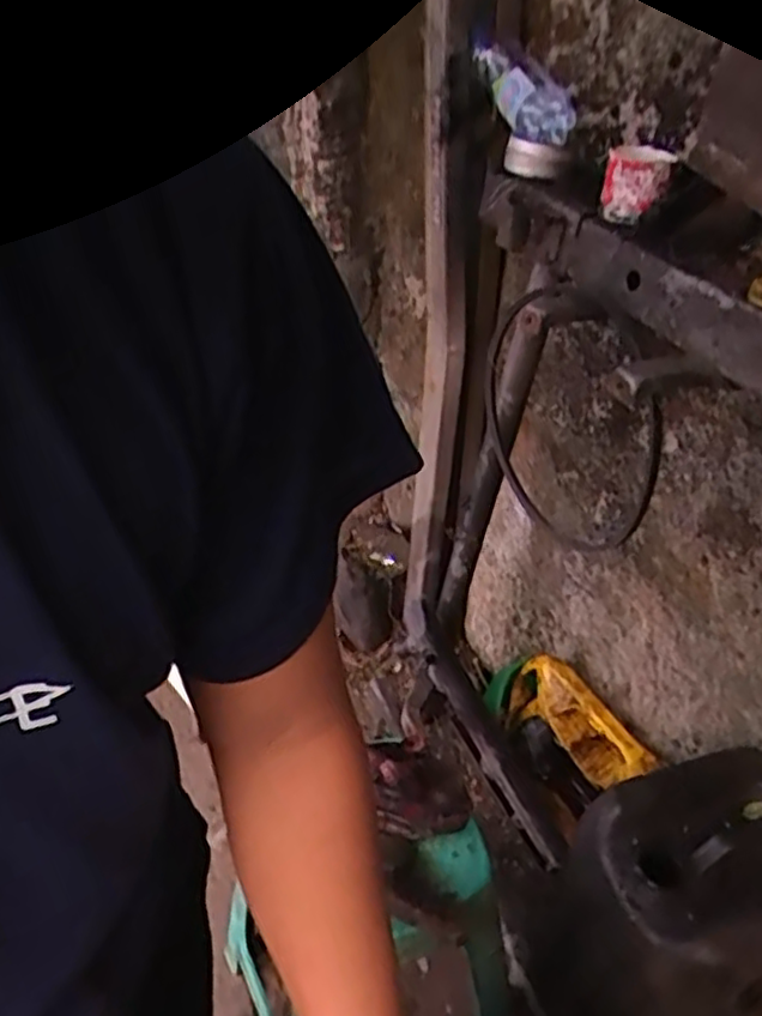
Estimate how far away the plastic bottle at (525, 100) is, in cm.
94.8
